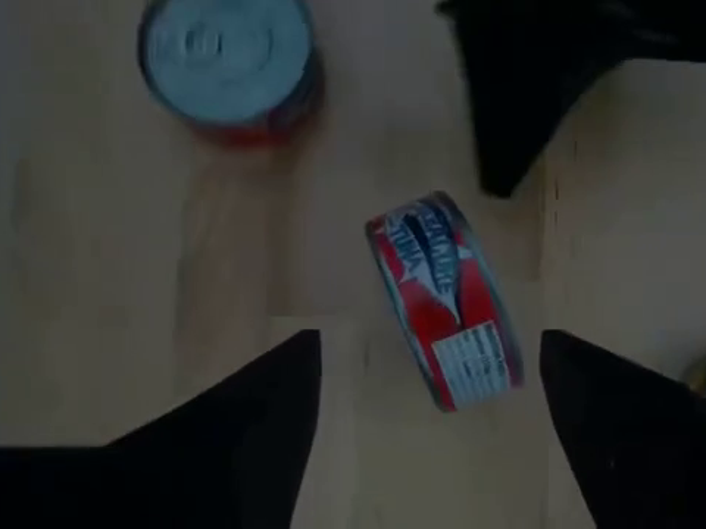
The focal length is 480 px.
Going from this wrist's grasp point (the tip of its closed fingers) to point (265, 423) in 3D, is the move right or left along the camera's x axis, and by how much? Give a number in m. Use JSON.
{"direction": "left", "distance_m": 0.031}

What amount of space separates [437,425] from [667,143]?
0.19 metres

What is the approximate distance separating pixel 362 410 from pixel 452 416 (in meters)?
0.04

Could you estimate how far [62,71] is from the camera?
27.7 cm

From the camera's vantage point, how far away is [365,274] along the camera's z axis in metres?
0.24

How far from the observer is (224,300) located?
24.9 cm

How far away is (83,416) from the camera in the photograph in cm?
24.6

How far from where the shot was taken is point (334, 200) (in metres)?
0.25

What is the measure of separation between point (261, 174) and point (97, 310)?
0.359ft

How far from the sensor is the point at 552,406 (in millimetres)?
95

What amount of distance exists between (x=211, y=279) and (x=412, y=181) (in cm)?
11.6

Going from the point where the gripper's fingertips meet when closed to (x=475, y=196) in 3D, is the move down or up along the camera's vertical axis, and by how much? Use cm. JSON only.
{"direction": "up", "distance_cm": 5.4}

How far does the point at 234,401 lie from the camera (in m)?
0.07

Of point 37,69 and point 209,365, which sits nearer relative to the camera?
point 209,365

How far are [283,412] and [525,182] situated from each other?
0.20 metres

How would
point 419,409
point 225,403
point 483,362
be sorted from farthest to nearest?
point 419,409 > point 483,362 > point 225,403

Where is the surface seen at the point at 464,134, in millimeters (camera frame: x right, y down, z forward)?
(59, -69, 250)

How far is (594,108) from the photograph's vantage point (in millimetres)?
245

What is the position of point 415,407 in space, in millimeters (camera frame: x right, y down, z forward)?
(31, 70, 232)

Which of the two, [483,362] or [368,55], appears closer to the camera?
[483,362]

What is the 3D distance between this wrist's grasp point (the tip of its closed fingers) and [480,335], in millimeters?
49

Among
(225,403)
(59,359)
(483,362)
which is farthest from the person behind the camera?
(59,359)

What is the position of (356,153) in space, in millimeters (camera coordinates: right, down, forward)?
(2, -59, 254)

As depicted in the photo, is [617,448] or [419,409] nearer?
[617,448]

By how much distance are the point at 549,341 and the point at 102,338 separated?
0.752 feet

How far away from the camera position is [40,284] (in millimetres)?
259

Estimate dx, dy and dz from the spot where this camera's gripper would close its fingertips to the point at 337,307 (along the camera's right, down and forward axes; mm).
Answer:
(-26, 3, 134)
